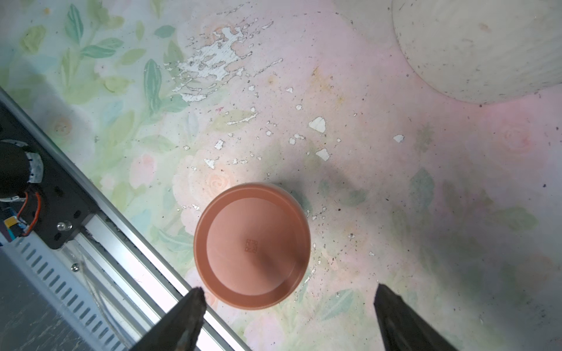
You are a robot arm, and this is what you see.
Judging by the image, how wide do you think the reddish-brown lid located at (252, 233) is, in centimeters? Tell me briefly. Width-wise, the reddish-brown lid located at (252, 233) comes in at 8 centimeters.
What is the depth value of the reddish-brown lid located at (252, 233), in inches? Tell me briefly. Measured from the camera, the reddish-brown lid located at (252, 233) is 5 inches away.
